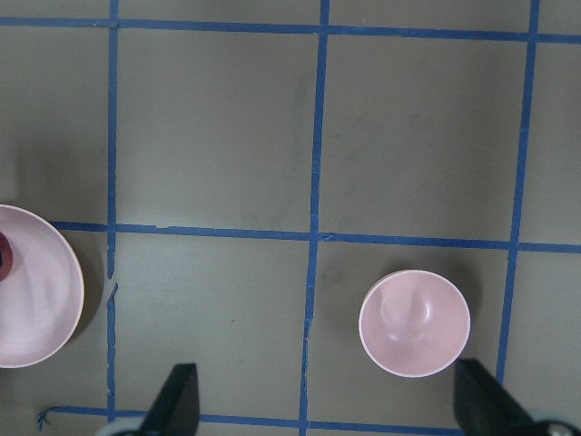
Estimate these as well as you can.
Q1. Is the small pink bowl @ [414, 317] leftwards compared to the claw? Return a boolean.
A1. False

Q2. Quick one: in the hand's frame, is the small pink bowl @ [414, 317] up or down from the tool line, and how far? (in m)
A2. 0.097 m down.

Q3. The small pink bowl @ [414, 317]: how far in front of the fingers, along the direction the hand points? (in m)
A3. 0.342 m.

